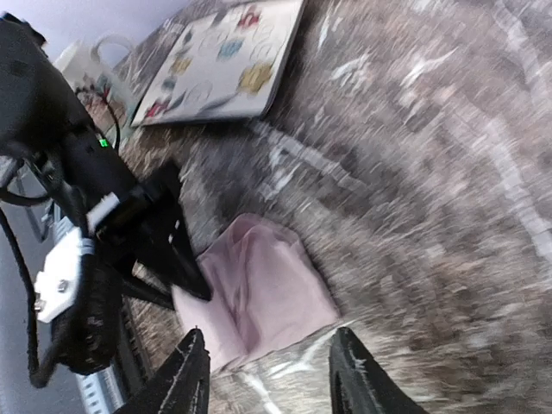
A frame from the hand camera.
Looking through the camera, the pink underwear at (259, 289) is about 0.22 metres away.
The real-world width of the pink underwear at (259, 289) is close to 0.11 metres.
